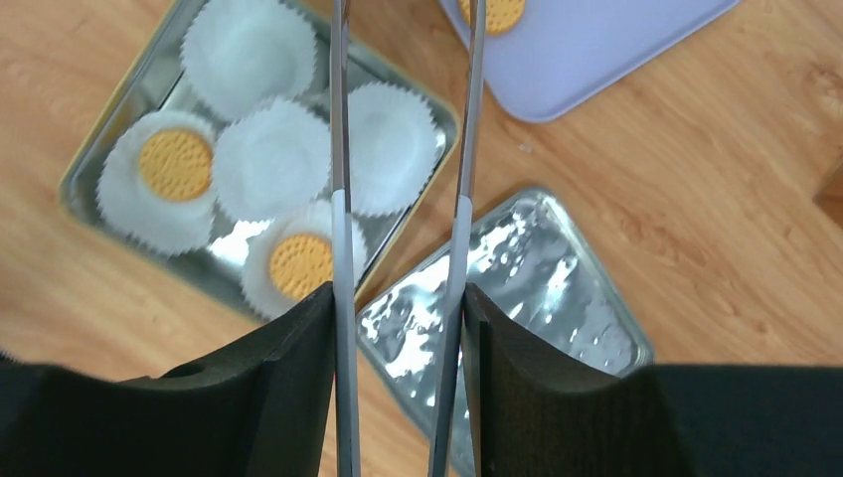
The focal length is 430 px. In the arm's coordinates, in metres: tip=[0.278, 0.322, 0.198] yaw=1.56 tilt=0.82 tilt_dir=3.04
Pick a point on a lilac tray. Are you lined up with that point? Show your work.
Lilac tray: at (578, 44)
Spot straight below the gripper: (387, 250)
Offset right in the picture ≈ 0.141 m
Offset up in the picture ≈ 0.154 m
Picture right, in the arm's axes = (cos(yaw), sin(yaw)) = (cos(1.56), sin(1.56)) = (0.011, 1.000)
Picture up, in the arm's axes = (-sin(yaw), cos(yaw)) = (-1.000, 0.011)
Move = offset right * picture right + offset up * picture up = 0.141 * (0.011, 1.000) + 0.154 * (-1.000, 0.011) = (-0.152, 0.143) m
Target = tip + move = (0.278, 0.322) + (-0.152, 0.143) = (0.126, 0.465) m
Distance to move = sqrt((-0.152)^2 + 0.143^2) = 0.209 m
Lined up (within 0.02 m)? 0.209 >= 0.02, so no
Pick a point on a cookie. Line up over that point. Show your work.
Cookie: at (177, 154)
Spot straight below the gripper: (387, 250)
Offset right in the picture ≈ -0.142 m
Offset up in the picture ≈ 0.066 m
Picture right, in the arm's axes = (cos(yaw), sin(yaw)) = (cos(1.56), sin(1.56)) = (0.011, 1.000)
Picture up, in the arm's axes = (-sin(yaw), cos(yaw)) = (-1.000, 0.011)
Move = offset right * picture right + offset up * picture up = -0.142 * (0.011, 1.000) + 0.066 * (-1.000, 0.011) = (-0.068, -0.141) m
Target = tip + move = (0.278, 0.322) + (-0.068, -0.141) = (0.210, 0.181) m
Distance to move = sqrt((-0.068)^2 + (-0.141)^2) = 0.157 m
Lined up already (within 0.02 m)? 0.157 >= 0.02, so no
